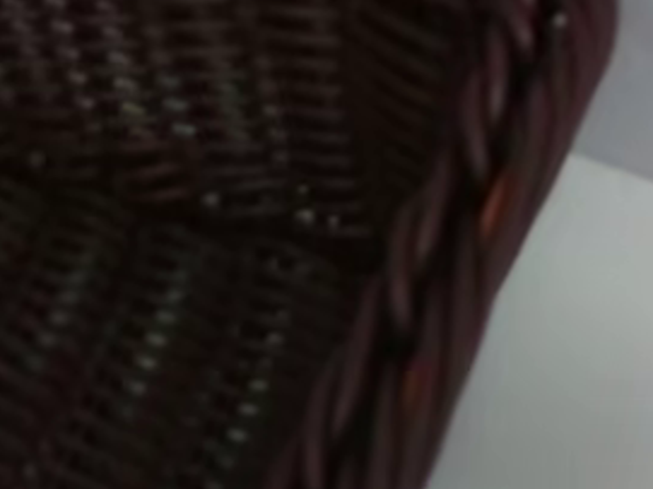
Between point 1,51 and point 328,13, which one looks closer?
point 328,13

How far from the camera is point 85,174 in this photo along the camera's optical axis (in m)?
0.31

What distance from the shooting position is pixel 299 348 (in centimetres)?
28.3

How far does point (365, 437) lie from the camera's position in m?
0.16

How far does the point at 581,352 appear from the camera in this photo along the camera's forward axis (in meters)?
0.28

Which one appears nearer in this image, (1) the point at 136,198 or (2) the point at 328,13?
(2) the point at 328,13

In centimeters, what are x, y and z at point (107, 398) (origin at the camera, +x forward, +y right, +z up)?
(28.2, -4.3, -3.0)

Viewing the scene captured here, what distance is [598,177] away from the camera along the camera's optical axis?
30.4 centimetres

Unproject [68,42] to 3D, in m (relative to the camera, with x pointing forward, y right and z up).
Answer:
(0.283, -0.050, 0.039)

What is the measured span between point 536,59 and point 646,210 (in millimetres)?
115

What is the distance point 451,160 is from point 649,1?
0.09 m

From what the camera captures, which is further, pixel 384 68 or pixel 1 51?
pixel 1 51

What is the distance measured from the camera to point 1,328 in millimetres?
295

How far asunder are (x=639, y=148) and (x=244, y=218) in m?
0.08

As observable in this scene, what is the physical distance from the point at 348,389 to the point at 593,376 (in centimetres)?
12.4

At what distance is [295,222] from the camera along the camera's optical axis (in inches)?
11.59

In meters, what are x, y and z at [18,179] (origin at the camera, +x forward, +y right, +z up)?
(0.317, -0.067, 0.014)

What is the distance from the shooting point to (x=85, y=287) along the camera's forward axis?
298 millimetres

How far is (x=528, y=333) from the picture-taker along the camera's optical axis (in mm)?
287

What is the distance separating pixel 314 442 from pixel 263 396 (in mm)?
115
